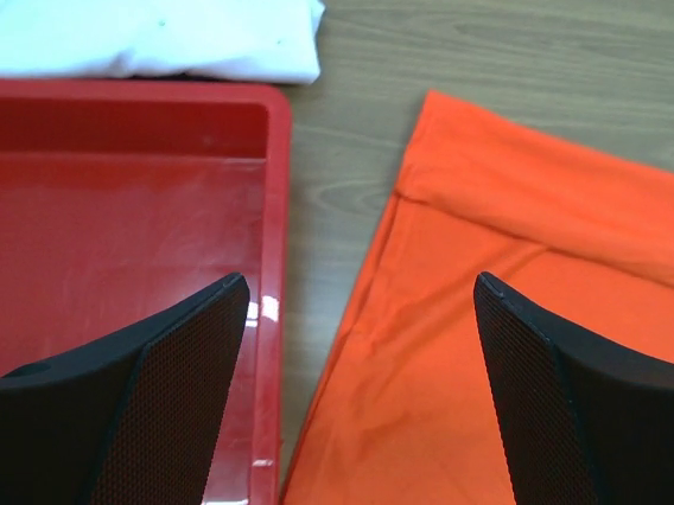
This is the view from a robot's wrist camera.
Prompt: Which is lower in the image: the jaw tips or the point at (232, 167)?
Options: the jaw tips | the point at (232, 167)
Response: the jaw tips

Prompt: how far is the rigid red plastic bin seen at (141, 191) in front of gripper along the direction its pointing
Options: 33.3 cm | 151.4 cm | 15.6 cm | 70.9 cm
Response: 15.6 cm

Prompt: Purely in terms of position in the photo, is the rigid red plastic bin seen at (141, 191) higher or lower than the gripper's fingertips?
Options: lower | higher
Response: higher

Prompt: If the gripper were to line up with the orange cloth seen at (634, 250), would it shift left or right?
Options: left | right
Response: right

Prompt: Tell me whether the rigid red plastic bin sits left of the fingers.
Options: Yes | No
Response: Yes

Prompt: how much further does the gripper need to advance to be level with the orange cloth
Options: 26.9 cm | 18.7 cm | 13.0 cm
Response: 13.0 cm

